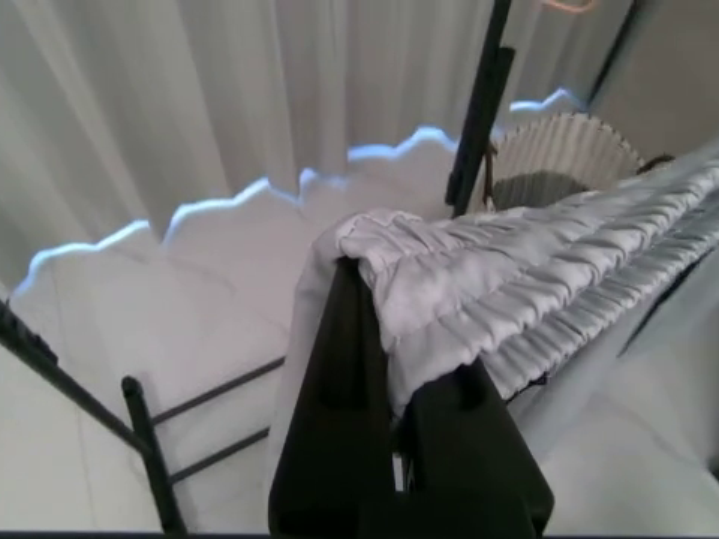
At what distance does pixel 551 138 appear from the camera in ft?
3.657

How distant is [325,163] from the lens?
5.020 ft

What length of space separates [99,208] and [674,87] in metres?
1.658

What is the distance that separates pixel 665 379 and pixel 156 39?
1.428 meters

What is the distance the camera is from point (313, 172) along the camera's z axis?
1562 mm

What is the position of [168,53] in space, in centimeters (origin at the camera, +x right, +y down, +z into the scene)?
(-43.2, -49.1, 107.5)

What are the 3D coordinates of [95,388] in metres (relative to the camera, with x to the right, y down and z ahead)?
(-0.632, 0.286, 1.126)

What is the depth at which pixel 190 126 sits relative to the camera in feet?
4.073

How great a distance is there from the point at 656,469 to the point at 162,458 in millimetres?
1074

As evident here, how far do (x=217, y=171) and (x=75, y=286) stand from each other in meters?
0.507

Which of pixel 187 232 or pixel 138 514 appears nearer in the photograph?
pixel 138 514

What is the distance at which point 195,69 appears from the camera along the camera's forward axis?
112.5 centimetres

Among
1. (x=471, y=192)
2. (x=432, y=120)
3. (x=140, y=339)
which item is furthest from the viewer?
(x=432, y=120)

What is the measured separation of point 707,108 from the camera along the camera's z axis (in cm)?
135.9

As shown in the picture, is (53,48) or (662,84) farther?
(662,84)

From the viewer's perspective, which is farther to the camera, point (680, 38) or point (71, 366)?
point (680, 38)

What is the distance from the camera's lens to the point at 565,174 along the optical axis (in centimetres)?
117.4

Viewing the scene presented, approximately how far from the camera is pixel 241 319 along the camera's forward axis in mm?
1255

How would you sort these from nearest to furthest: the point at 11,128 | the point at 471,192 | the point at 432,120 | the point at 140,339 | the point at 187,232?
the point at 471,192 → the point at 11,128 → the point at 140,339 → the point at 187,232 → the point at 432,120

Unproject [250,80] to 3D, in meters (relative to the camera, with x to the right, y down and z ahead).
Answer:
(-0.275, -0.481, 1.218)

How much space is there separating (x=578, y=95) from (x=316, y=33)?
1137 millimetres

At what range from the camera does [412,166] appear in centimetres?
163.1

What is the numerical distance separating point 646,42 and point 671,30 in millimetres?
73
